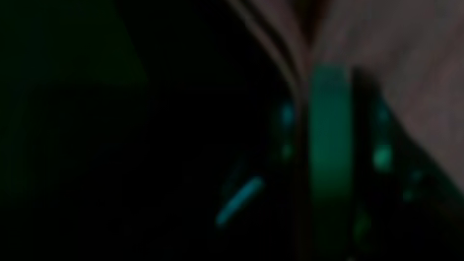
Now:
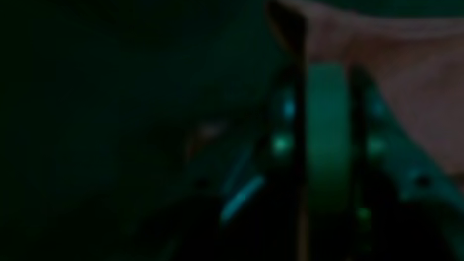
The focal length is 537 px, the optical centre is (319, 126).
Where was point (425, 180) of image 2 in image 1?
on the gripper
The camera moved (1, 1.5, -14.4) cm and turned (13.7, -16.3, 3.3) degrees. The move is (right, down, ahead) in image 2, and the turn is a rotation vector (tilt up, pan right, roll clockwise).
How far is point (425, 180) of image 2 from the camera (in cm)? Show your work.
In image 1: it moves with the camera, so can't triangulate
Estimated depth ≈ 8.4 cm
